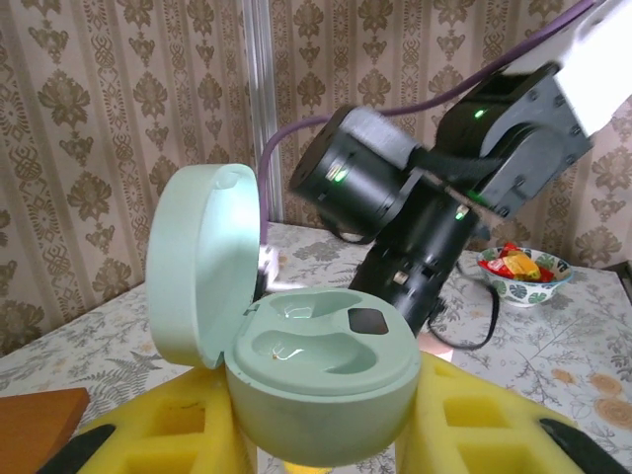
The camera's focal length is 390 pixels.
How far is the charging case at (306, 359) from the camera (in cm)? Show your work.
Physical span ≈ 5.7 cm
Opposite edges: (155, 213), (391, 441)
Span in pixels = √((391 - 155)² + (441 - 213)²) = 328 px
Distance = focal length · physical span / span in pixels = 390 · 5.7 / 328 = 6.8 cm
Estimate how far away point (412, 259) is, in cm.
24.3
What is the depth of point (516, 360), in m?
0.435
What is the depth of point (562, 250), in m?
0.702
